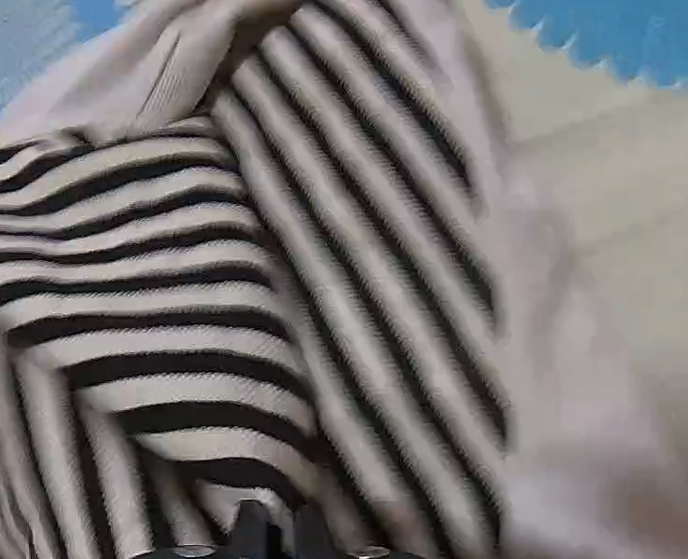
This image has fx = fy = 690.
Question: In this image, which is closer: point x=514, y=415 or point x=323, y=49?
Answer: Point x=514, y=415.

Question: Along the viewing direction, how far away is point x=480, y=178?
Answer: 20.5 cm.

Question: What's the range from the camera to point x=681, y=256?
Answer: 20.5 cm.

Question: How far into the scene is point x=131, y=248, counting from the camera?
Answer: 22.2 cm.

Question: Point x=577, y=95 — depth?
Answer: 23.3 cm.

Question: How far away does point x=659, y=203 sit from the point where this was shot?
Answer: 21.2 cm.

